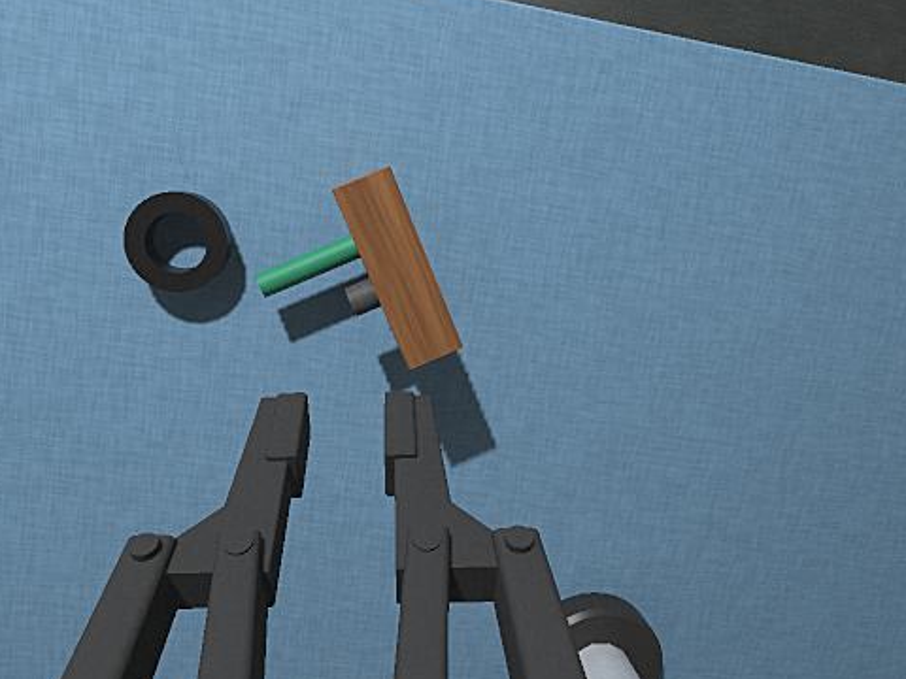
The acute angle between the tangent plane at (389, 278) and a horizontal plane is 0 degrees.
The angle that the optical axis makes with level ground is 74 degrees.
